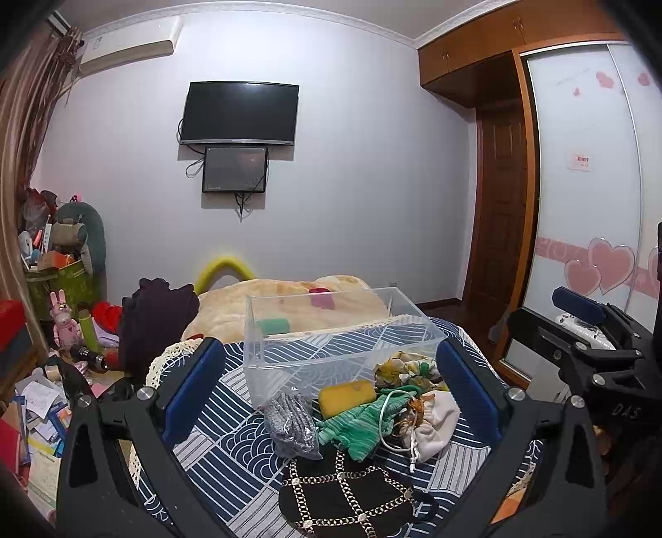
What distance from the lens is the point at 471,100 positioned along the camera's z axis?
1743 millimetres

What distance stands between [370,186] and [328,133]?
1.628 feet

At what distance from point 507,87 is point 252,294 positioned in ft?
7.63

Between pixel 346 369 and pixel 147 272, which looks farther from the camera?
pixel 147 272

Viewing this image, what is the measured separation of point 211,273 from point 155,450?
165.2 centimetres

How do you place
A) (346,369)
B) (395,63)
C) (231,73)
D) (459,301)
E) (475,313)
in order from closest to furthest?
(346,369), (231,73), (395,63), (475,313), (459,301)

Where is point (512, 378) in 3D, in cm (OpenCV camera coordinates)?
(107.3, 65.1, 112.4)

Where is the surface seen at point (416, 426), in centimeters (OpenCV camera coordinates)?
(8.9, 16.6, 21.9)

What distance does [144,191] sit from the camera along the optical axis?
4.053 ft

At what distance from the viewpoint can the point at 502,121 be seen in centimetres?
163.3

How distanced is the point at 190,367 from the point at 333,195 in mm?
1705

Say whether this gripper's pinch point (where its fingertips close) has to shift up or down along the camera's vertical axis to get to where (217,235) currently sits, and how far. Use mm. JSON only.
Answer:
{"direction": "up", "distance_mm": 244}

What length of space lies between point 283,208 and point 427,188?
3.951 feet

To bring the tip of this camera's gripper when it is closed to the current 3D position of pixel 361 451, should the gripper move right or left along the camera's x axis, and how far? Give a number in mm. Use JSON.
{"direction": "right", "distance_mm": 27}

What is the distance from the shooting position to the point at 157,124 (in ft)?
3.74

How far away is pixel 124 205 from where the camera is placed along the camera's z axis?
119.6 cm

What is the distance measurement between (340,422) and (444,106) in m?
2.52

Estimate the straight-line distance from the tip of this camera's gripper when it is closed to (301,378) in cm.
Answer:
16.1

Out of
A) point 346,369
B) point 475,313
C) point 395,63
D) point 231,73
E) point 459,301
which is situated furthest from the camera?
point 459,301

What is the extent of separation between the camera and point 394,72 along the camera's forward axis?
158.8 centimetres

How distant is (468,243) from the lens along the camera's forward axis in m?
2.23

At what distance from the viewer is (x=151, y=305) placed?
2.167 feet

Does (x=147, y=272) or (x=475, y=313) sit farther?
(x=475, y=313)

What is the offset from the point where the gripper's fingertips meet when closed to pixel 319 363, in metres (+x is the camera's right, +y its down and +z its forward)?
(-0.013, 0.067, 0.129)

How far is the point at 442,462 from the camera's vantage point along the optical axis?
19.8 centimetres

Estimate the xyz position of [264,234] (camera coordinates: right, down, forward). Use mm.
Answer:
(-437, -216, 1606)
